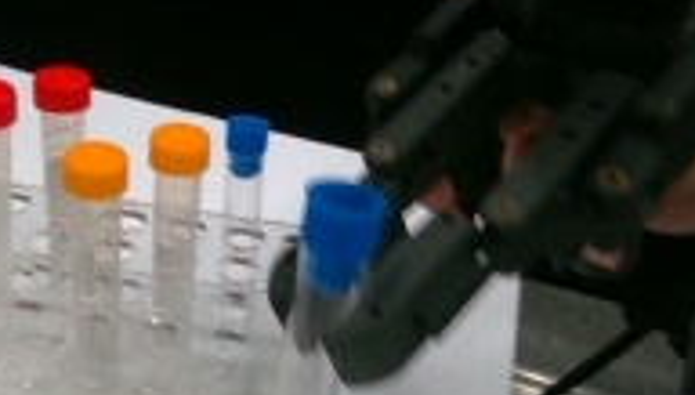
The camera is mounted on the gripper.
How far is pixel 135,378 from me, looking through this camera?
From where the picture was taken, pixel 135,378 is about 27.4 cm away.
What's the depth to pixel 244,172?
Relative to the camera, pixel 244,172 sits at a depth of 29.8 cm.
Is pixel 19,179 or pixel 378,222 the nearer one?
Out of pixel 19,179 and pixel 378,222, closest to the camera is pixel 378,222.
